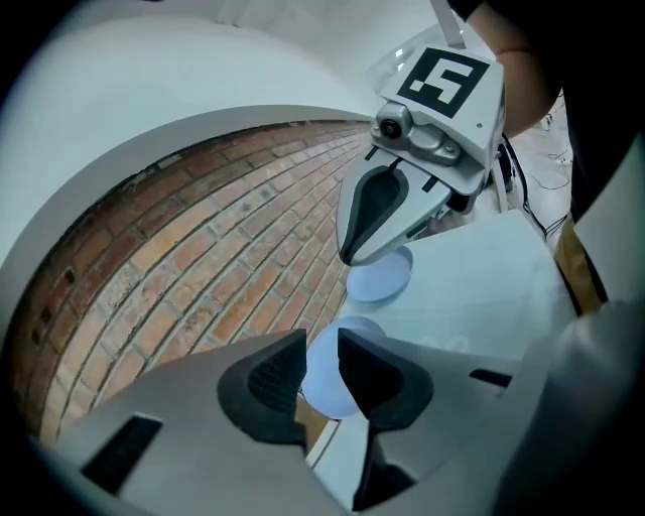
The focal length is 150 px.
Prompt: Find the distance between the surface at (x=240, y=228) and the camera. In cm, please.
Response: 39.3 centimeters.

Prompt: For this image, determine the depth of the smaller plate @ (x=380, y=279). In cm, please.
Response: 51.9 centimeters.

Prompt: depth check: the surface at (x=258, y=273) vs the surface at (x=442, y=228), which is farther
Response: The surface at (x=442, y=228).

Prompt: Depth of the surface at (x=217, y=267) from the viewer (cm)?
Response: 33.3 centimeters.

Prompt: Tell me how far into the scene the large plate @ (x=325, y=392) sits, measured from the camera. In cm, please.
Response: 31.6 centimeters.

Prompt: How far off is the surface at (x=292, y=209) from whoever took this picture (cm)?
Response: 53.0 centimeters.

